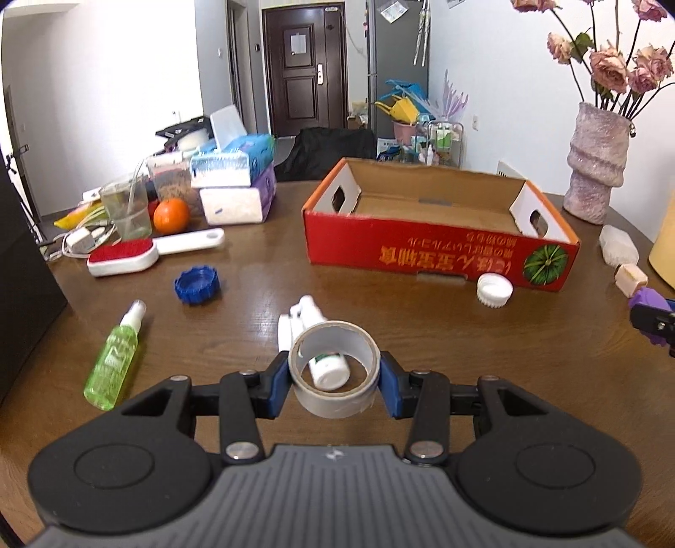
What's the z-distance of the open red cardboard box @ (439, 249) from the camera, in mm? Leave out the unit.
335
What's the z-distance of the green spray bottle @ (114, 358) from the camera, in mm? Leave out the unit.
235
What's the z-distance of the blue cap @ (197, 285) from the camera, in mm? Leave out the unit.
350
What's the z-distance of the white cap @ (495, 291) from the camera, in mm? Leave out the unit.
312
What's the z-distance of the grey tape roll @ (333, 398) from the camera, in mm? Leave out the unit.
122
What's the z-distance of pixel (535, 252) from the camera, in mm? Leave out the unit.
305
